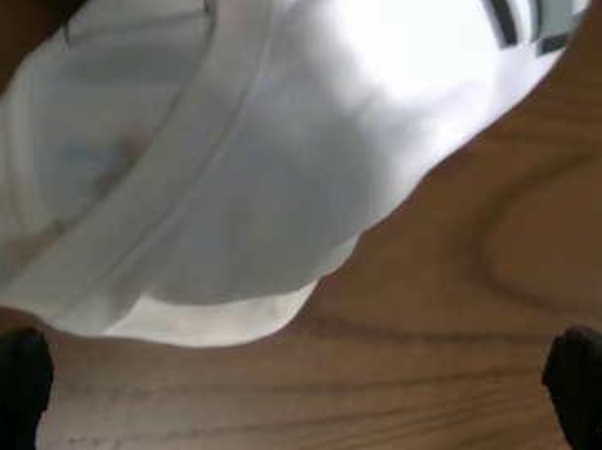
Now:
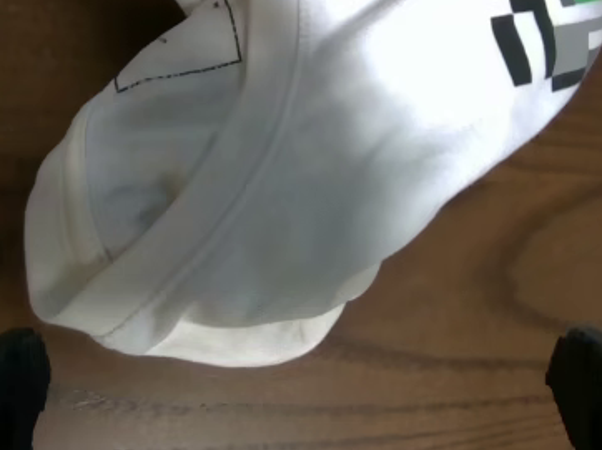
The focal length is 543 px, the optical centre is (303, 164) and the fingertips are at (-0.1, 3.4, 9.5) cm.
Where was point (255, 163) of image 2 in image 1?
[225, 125]
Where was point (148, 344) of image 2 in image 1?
[105, 324]
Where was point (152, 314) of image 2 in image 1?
[108, 292]
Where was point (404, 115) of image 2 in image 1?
[387, 76]
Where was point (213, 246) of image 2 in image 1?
[178, 217]
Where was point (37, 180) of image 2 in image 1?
out of view
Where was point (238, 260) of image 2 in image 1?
[207, 233]
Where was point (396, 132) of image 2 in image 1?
[378, 94]
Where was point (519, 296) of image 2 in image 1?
[494, 268]
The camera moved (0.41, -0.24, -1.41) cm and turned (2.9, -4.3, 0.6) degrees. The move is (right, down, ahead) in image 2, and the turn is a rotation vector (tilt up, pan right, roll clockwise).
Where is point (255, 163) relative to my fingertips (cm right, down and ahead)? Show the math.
Match in image 1: (225, 125)
Lens distortion: small
With the camera's turn undone = (225, 125) rotated by (-2.9, 4.3, -0.6) degrees = (266, 153)
Disparity in x = 266 - 255 = 11 px
Pixels from centre = 266 - 303 = -37 px
Depth = (focal length * move right - pixels from centre * move ahead) / disparity = (543 * 0.41 - (-37) * (-1.41)) / 11 = (222.63 - 52.17) / 11 = 170.46 / 11 = 15.5 cm
Right of the camera = (x - centre x) * depth / focal length = (255 - 303) * 15.5 / 543 = -1.4 cm
Down from the camera = (y - centre y) * depth / focal length = (163 - 164) * 15.5 / 543 = 0.0 cm
From the fingertips = (right, down, depth) - fingertips = (-1.4, 0.0, 15.5) - (-0.1, 3.4, 9.5) = (-1.3, -3.4, 6.0) cm
Between the fingers? no
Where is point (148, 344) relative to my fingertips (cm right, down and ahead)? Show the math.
Match in image 1: (105, 324)
Lens distortion: small
With the camera's turn undone = (105, 324) rotated by (-2.9, 4.3, -0.6) degrees = (149, 352)
Disparity in y = 352 - 344 = 8 px, too small to triangulate
Estimated depth ≈ 15.3 cm
Right of the camera = (x - centre x) * depth / focal length = (148 - 303) * 15.3 / 543 = -4.4 cm
Down from the camera = (y - centre y) * depth / focal length = (344 - 164) * 15.3 / 543 = 5.1 cm
From the fingertips = (right, down, depth) - fingertips = (-4.4, 5.1, 15.3) - (-0.1, 3.4, 9.5) = (-4.3, 1.7, 5.8) cm
Between the fingers? no
